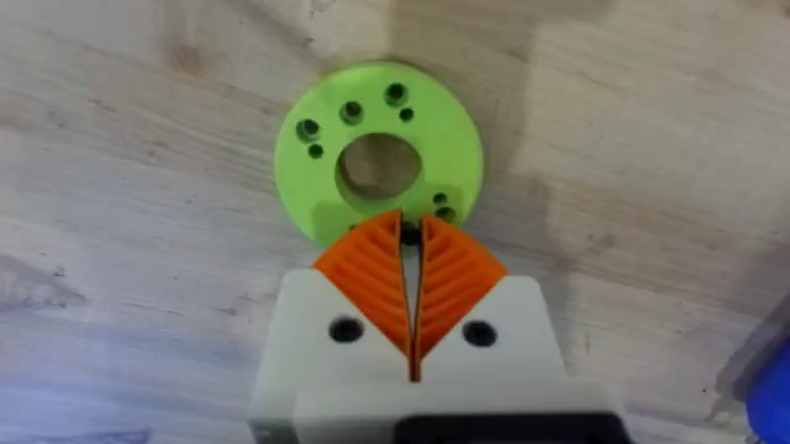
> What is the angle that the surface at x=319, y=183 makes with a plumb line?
88 deg.
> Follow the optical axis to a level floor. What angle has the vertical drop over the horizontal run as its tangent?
64 deg.
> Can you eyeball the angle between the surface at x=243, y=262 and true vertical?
90 deg.
